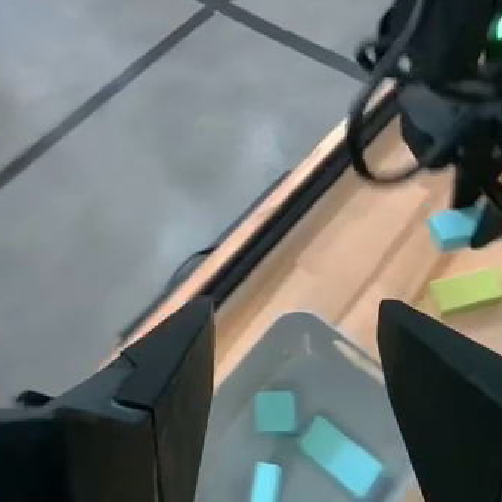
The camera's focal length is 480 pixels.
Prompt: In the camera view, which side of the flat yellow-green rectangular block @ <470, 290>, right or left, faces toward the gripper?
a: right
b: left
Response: b

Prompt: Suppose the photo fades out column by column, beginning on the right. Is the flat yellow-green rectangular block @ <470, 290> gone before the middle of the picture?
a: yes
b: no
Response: a

